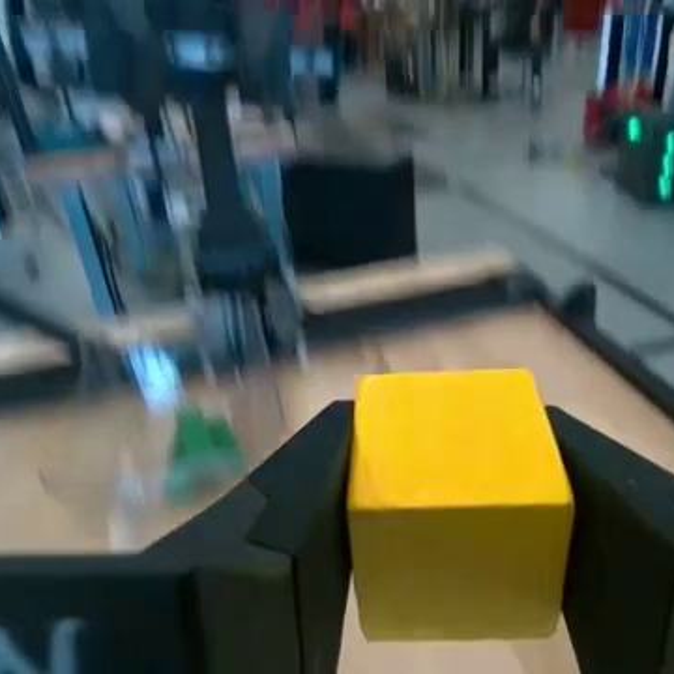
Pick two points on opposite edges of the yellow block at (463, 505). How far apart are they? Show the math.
Real span ≈ 2.9 cm
Endpoints: (347, 508), (573, 503)
Span in the image = √((573 − 347)² + (508 − 503)²) = 226 px
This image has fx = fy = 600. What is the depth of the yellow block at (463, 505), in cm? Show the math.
Distance = focal length × real span / span in the image = 600 × 2.9 / 226 = 7.7 cm
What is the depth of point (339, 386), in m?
0.656
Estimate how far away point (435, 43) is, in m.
5.954
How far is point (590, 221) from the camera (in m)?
3.433
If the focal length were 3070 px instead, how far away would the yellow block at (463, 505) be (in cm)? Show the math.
Distance = focal length × real span / span in the image = 3070 × 2.9 / 226 = 39.4 cm
